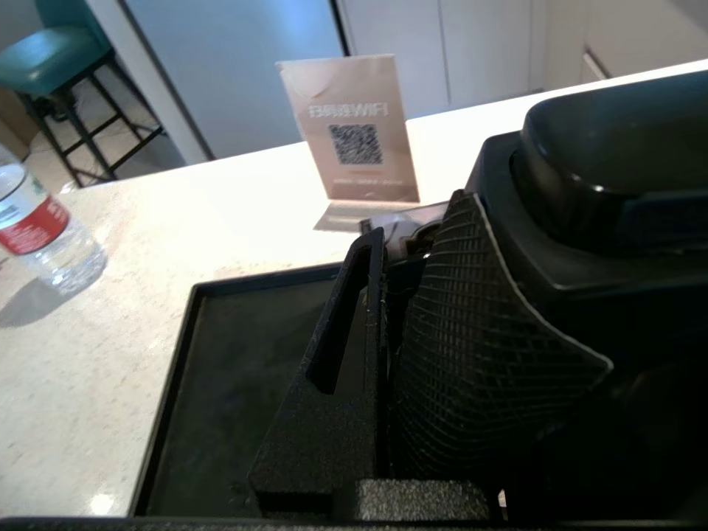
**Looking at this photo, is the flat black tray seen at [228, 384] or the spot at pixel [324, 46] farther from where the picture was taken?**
spot at pixel [324, 46]

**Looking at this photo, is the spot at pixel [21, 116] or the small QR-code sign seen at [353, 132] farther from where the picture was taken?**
spot at pixel [21, 116]

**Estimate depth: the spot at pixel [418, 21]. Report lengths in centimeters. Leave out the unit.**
165.3

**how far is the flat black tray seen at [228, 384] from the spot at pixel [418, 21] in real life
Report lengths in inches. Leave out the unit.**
63.2

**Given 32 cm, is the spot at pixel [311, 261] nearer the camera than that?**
no

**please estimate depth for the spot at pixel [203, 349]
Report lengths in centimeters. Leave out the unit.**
42.4

